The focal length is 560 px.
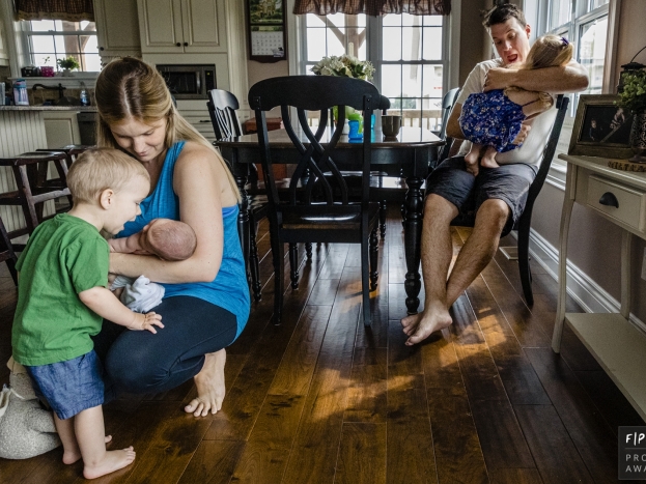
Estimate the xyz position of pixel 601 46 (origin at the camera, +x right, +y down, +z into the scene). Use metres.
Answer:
(1.33, -0.93, 2.66)

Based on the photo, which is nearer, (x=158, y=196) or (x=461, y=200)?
(x=158, y=196)

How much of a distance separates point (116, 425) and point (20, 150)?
8.99 feet

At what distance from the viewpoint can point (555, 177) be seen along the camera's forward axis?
119 inches

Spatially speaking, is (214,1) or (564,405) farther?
(214,1)

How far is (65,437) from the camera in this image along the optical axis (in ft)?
4.85

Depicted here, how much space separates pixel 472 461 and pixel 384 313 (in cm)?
110

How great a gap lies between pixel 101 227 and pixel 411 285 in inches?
54.6

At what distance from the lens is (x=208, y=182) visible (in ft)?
4.78

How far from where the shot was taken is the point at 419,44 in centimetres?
556

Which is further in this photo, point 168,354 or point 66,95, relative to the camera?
point 66,95

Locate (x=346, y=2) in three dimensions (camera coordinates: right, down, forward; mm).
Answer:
(227, -2279, 5331)

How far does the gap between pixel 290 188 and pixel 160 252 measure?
1.00 meters

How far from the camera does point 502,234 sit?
2.29 metres

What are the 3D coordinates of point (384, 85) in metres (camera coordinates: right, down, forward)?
(0.62, -1.60, 5.71)

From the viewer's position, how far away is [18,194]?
123 inches

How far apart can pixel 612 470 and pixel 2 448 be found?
5.17 ft

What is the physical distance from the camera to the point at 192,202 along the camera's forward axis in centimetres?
143

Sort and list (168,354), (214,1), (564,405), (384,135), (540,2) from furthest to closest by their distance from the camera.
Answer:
(214,1)
(540,2)
(384,135)
(564,405)
(168,354)

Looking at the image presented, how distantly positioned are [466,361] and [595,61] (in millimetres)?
1754

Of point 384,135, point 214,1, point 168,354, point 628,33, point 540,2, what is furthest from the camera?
point 214,1

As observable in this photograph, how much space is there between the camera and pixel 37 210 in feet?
11.3

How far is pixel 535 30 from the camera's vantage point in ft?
12.8
